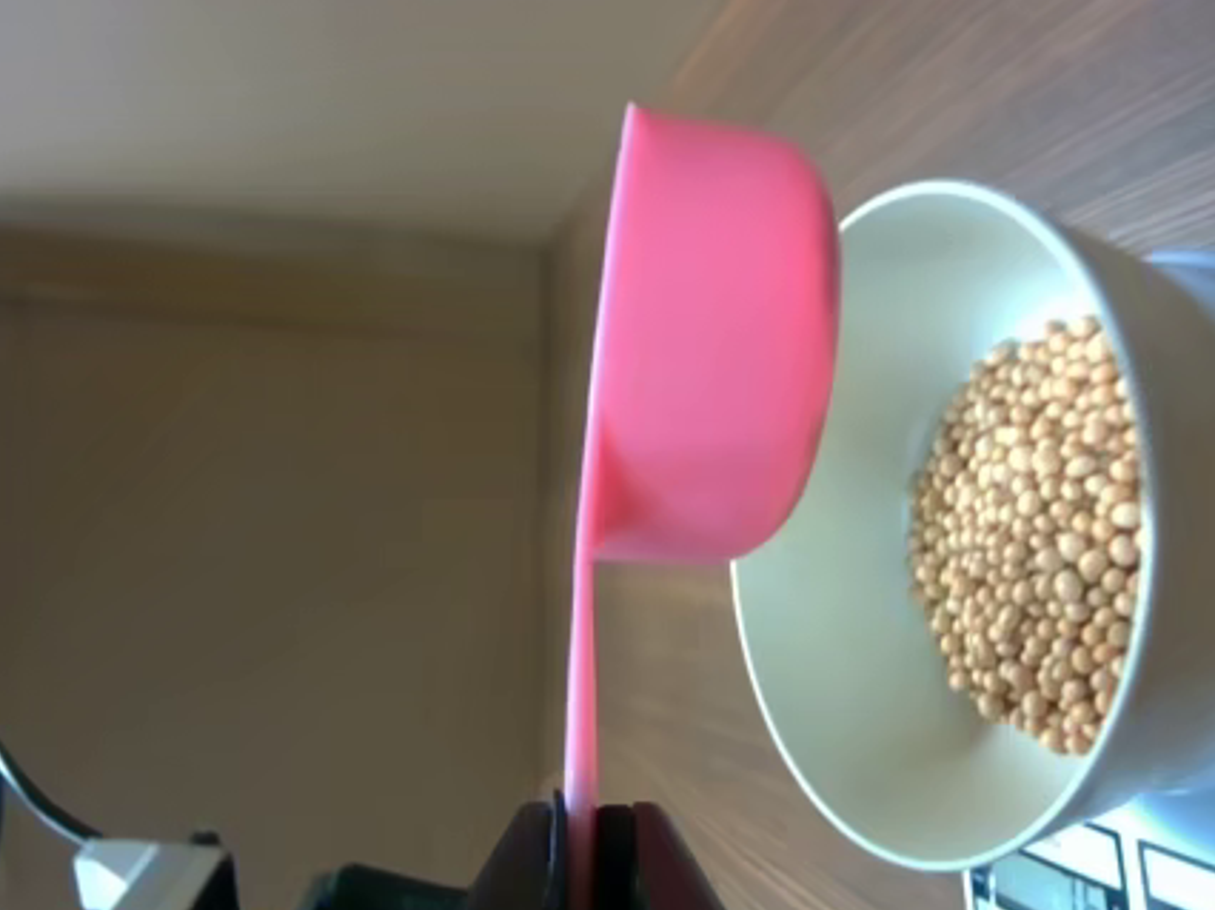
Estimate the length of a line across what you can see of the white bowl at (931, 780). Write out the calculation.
Actual size ≈ 14.4 cm
Opposite edges: (916, 866), (1113, 249)
Apparent size = sqrt((1113 - 916)^2 + (866 - 249)^2) = 648 px
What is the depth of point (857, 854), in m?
0.420
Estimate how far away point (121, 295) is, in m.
0.937
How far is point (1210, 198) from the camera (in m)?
0.257
